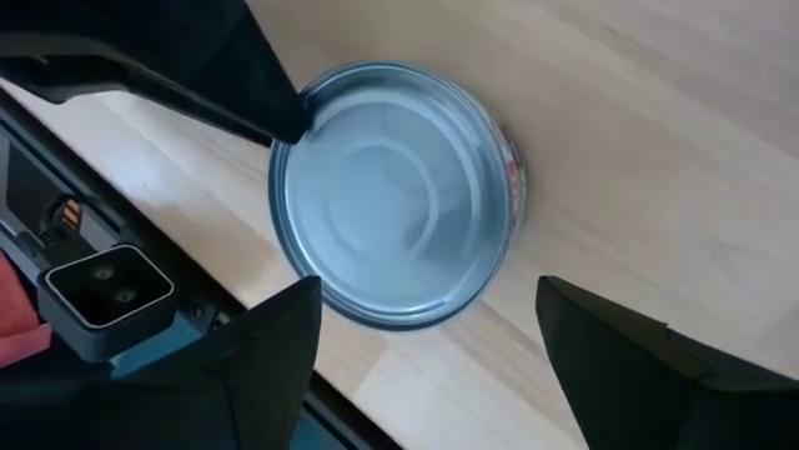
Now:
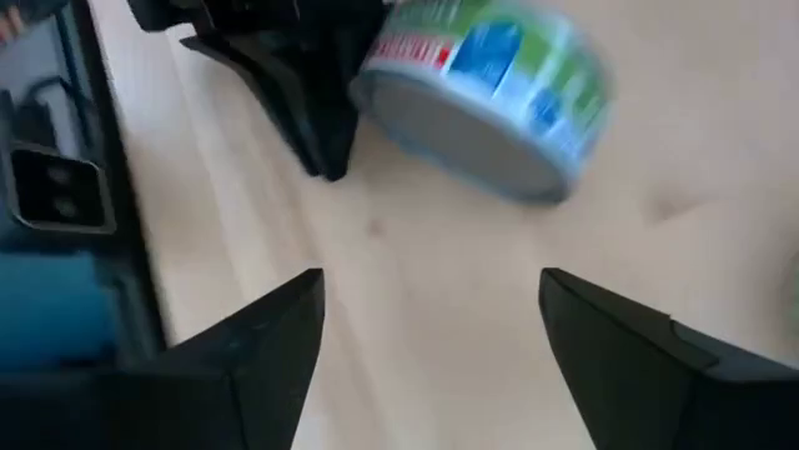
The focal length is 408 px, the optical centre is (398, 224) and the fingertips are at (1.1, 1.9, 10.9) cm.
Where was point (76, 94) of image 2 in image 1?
[83, 198]
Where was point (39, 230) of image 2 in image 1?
[119, 326]
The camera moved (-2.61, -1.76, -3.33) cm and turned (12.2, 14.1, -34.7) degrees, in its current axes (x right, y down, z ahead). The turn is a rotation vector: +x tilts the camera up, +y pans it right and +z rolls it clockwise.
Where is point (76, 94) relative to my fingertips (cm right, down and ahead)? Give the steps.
In image 1: (83, 198)
Lens distortion: small
Without the rotation = (83, 198) rotated by (-12.2, -14.1, 34.7) degrees = (-25, 40)
Shift in x = -25 - 76 = -101 px
Pixels from centre = -25 - 398 = -423 px
Depth = (focal length × move right - pixels from centre × move ahead) / shift = (408 × (-2.61) - (-423) × (-3.33)) / (-101) = (-1064.88 - 1408.59) / (-101) = -2473.47 / (-101) = 24.5 cm
Right of the camera ≈ -19.6 cm
Down from the camera ≈ -7.9 cm
Offset = (right, down, depth) - fingertips = (-19.6, -7.9, 24.5) - (1.1, 1.9, 10.9) = (-20.7, -9.8, 13.6) cm
Between the fingers? no
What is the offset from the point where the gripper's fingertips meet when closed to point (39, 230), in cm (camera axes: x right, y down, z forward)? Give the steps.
In image 1: (119, 326)
Lens distortion: small
Without the rotation = (119, 326) rotated by (-12.2, -14.1, 34.7) degrees = (-114, 185)
Shift in x = -114 - 39 = -153 px
Pixels from centre = -114 - 398 = -512 px
Depth = (focal length × move right - pixels from centre × move ahead) / shift = (408 × (-2.61) - (-512) × (-3.33)) / (-153) = (-1064.88 - 1704.96) / (-153) = -2769.84 / (-153) = 18.1 cm
Right of the camera ≈ -16.2 cm
Down from the camera ≈ 0.3 cm
Offset = (right, down, depth) - fingertips = (-16.2, 0.3, 18.1) - (1.1, 1.9, 10.9) = (-17.3, -1.6, 7.2) cm
Between the fingers? no
